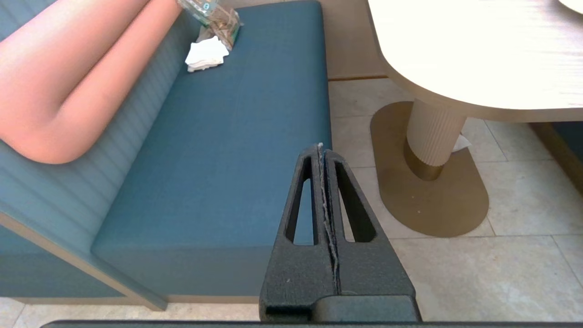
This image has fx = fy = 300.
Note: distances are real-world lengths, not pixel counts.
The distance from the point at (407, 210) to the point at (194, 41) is 103 cm.
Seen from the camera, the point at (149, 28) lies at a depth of 82 cm.
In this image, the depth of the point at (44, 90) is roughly 52 cm.
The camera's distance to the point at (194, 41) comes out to 115 cm.
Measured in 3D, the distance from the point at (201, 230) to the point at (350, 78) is 130 cm.
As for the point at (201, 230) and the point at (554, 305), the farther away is the point at (554, 305).
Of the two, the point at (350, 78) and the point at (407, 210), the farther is the point at (350, 78).
